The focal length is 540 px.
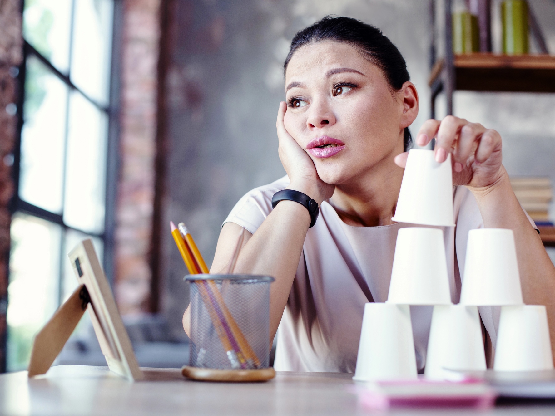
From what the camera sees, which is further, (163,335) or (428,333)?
(163,335)

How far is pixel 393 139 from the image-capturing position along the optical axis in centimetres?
115

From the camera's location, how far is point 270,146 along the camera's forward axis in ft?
14.1

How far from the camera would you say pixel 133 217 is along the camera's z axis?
13.5ft

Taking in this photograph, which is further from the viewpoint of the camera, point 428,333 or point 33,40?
point 33,40

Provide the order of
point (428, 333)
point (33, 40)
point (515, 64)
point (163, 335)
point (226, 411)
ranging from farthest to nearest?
point (163, 335), point (33, 40), point (515, 64), point (428, 333), point (226, 411)

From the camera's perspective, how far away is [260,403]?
46 cm

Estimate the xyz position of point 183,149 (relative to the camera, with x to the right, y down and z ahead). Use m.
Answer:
(-0.76, -0.47, 4.38)

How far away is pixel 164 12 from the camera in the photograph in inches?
174

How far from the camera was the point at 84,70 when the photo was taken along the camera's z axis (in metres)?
3.70

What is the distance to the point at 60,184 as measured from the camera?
3220mm

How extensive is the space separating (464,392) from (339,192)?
78 centimetres

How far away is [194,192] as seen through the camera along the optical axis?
171 inches

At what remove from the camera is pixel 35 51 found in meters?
2.87

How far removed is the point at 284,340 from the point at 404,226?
13.6 inches

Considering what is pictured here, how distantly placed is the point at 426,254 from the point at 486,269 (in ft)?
0.22

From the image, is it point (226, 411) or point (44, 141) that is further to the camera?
point (44, 141)

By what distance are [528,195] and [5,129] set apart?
2.18 metres

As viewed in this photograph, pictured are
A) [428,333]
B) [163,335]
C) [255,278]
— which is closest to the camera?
[255,278]

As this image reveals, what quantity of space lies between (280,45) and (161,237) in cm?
181

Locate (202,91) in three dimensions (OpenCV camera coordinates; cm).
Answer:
(-61, -94, 441)

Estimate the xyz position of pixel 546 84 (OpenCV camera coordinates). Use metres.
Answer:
(1.17, -0.54, 2.34)

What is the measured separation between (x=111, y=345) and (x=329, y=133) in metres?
0.58
